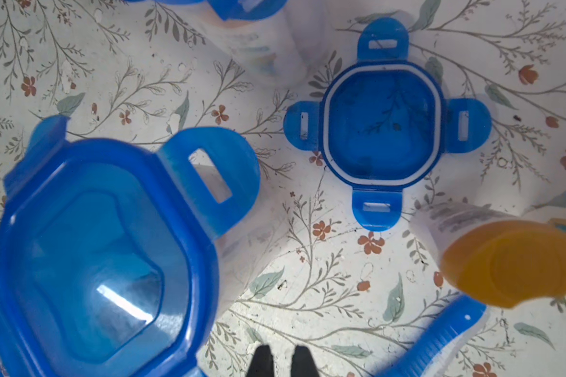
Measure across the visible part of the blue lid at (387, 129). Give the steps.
Actual span ≈ 8.5 cm
Edges: (336, 78), (428, 170)
Apparent span = √((428 - 336)² + (170 - 78)²) = 130 px
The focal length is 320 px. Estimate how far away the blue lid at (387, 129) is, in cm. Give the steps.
Depth = focal length · actual span / apparent span = 320 · 8.5 / 130 = 20.9 cm
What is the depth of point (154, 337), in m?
0.103
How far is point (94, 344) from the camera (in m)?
0.108
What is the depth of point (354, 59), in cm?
23.0
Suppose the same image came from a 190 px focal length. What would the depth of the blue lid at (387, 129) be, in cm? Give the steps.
Depth = focal length · actual span / apparent span = 190 · 8.5 / 130 = 12.4 cm
